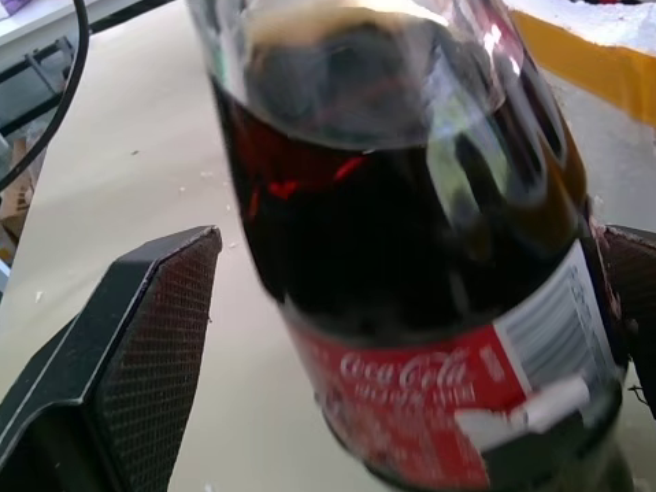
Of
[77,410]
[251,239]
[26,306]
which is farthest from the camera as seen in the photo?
[26,306]

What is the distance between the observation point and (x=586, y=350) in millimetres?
78

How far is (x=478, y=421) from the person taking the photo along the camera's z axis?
0.076 meters

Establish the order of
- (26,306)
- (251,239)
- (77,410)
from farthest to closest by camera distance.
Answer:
1. (26,306)
2. (251,239)
3. (77,410)

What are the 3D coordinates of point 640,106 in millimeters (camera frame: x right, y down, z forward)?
(60, -27, 101)

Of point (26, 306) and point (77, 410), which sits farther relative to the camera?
point (26, 306)

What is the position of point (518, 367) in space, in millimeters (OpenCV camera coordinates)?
(26, 16, 73)

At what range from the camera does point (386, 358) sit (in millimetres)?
74

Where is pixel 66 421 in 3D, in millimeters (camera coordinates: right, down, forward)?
(-28, 19, 58)

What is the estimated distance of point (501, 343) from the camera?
0.234 feet

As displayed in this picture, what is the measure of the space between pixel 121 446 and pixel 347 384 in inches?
1.26

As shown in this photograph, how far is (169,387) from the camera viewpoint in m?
0.076

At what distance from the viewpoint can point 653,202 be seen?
109 mm

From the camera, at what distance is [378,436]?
83mm

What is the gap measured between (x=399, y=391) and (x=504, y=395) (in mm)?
14

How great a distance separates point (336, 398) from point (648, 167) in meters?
0.077

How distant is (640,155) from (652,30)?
0.080 ft

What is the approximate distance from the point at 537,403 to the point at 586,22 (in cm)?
8.1

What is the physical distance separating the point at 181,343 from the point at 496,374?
45 millimetres

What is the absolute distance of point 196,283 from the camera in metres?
0.091

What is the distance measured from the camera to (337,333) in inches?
2.96

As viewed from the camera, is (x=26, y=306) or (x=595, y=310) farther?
(x=26, y=306)

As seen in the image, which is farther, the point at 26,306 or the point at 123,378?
the point at 26,306
